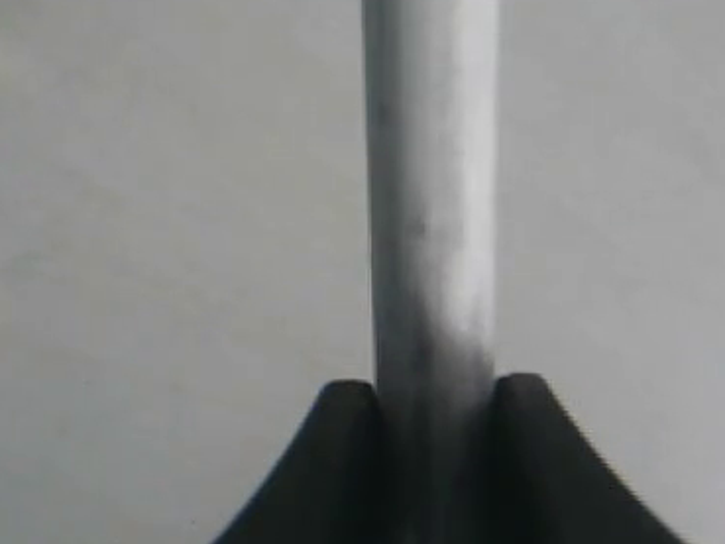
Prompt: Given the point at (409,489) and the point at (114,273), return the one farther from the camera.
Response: point at (114,273)

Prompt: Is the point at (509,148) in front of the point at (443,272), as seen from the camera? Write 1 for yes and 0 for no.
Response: 0

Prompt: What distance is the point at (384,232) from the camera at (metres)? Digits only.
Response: 0.100

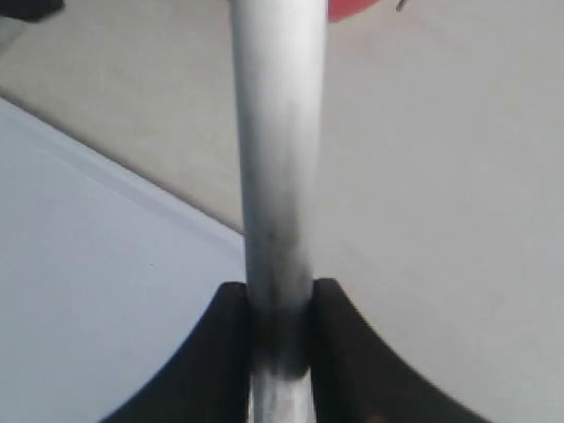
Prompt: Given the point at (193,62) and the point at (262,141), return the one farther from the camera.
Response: point at (193,62)

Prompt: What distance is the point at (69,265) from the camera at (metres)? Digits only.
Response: 0.324

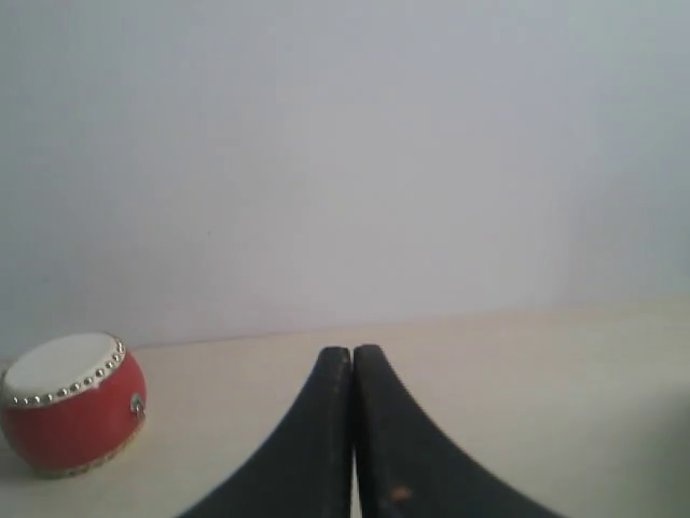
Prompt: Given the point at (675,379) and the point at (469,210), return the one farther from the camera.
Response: point at (469,210)

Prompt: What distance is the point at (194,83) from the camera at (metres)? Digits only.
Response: 0.589

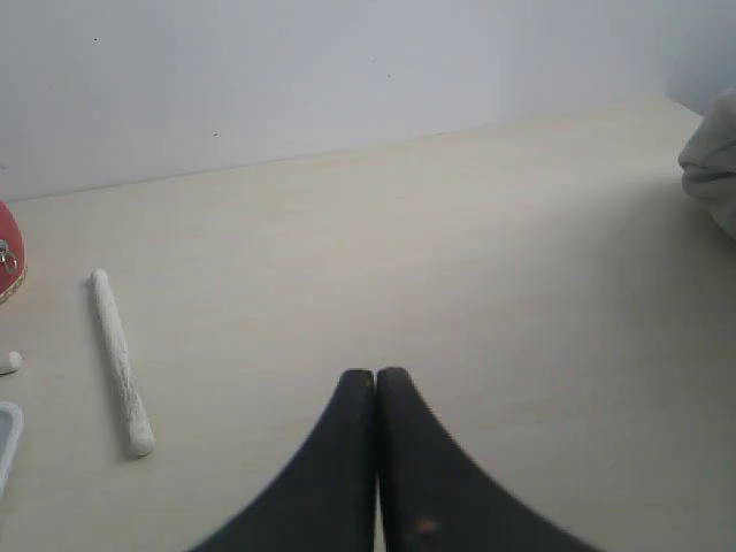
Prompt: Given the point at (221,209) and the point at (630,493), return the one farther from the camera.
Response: point at (221,209)

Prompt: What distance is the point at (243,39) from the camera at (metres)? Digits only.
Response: 0.597

